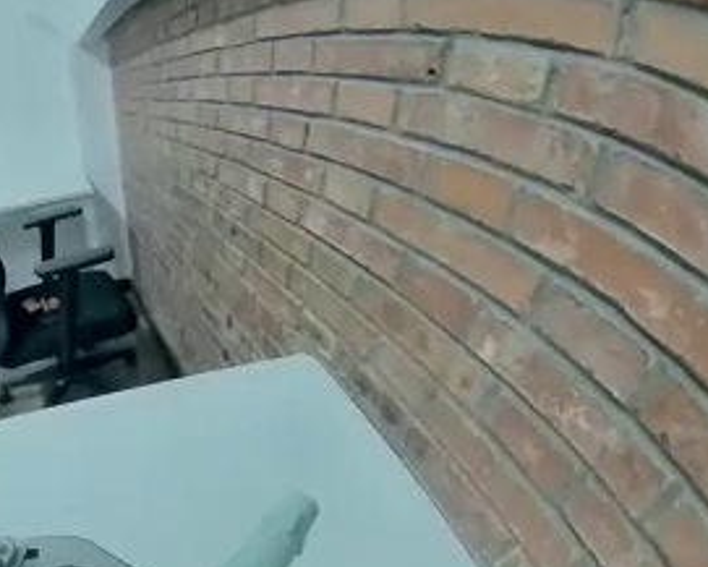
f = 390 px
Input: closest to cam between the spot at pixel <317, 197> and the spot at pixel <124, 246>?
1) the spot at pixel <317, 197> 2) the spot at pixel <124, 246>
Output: 1
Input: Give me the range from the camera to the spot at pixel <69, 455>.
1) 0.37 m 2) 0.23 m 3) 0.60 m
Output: 1
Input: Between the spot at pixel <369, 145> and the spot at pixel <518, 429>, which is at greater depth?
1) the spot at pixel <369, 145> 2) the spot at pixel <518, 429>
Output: 1
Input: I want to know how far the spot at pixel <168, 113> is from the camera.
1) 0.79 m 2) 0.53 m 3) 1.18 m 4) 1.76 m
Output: 3
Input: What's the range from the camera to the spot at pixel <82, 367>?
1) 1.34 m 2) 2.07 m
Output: 1
